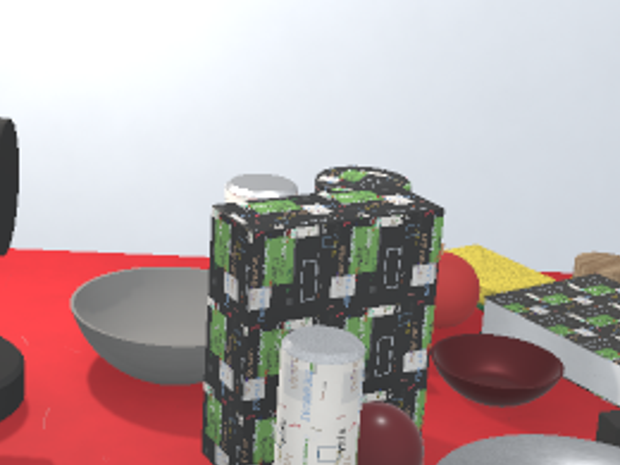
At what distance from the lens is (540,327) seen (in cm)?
114.4

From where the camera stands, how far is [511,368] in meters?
1.115

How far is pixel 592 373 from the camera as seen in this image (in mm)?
1103

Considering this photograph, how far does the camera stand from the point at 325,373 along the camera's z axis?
80.9cm

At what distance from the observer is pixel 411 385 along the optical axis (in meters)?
0.954

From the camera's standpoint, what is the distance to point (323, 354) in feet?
2.658

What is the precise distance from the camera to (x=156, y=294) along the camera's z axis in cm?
114.5

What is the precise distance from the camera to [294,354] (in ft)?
2.672

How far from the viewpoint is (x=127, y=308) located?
1.129 metres

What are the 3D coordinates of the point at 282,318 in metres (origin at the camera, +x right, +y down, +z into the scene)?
(-0.019, 0.058, 0.877)
